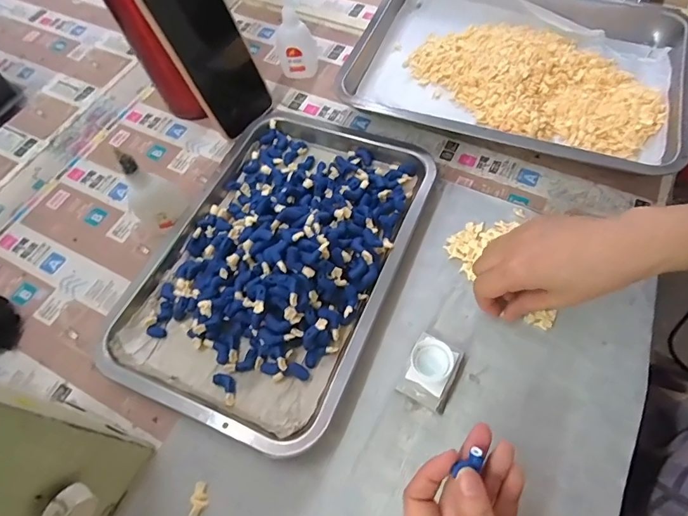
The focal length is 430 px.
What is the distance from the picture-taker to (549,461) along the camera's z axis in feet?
0.995

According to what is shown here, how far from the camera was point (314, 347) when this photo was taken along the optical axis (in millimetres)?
350

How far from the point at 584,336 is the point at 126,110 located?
0.545 meters

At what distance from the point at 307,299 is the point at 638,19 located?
0.493m

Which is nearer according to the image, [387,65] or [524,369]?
[524,369]

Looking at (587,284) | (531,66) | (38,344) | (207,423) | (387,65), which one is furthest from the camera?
(387,65)

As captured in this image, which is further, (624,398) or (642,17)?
(642,17)

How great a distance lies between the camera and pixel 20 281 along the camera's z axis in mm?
425

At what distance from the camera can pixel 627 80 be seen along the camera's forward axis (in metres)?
0.456

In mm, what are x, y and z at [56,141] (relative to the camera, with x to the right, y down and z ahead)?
(-335, -136, 515)

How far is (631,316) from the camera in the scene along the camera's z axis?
0.341m

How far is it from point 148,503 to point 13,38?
0.645 metres

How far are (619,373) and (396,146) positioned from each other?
0.928 ft

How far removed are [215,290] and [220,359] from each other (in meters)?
0.057

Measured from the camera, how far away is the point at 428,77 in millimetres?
493

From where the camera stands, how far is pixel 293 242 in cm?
35.5

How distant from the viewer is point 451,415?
0.324m

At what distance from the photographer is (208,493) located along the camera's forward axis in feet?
1.028

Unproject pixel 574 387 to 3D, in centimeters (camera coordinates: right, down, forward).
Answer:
(17.9, 10.0, 32.5)

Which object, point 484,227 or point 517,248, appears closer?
point 517,248

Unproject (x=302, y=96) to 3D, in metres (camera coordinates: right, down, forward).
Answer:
(-0.048, -0.193, 0.513)

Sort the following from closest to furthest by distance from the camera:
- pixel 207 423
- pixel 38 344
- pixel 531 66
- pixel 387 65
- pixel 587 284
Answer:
pixel 587 284 < pixel 207 423 < pixel 38 344 < pixel 531 66 < pixel 387 65

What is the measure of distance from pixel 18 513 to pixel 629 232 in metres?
0.408
